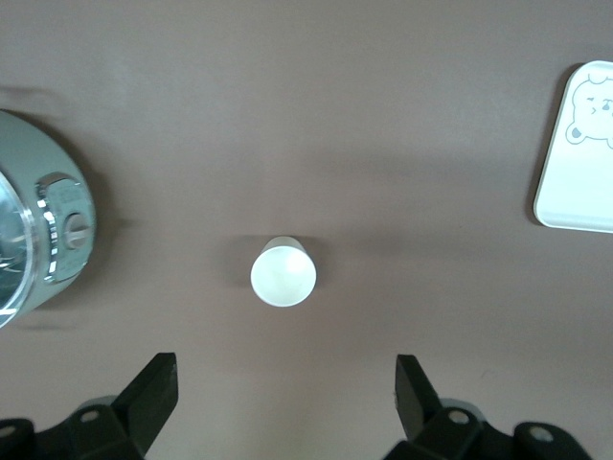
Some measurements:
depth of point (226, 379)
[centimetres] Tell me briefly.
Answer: That's 57.1 centimetres.
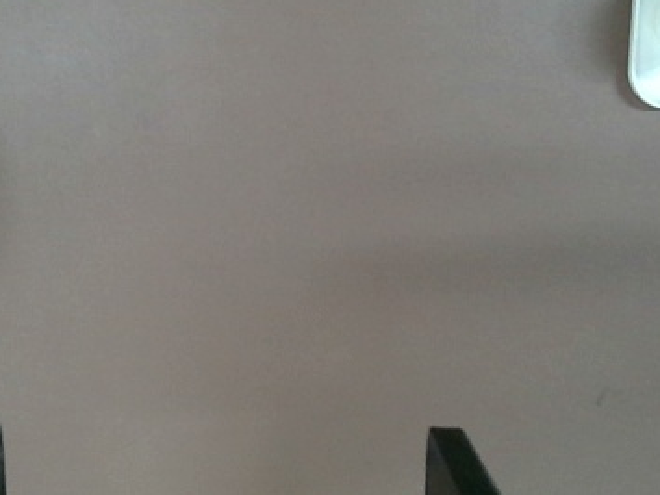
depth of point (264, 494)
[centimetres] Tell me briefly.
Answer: That's 66.3 centimetres.
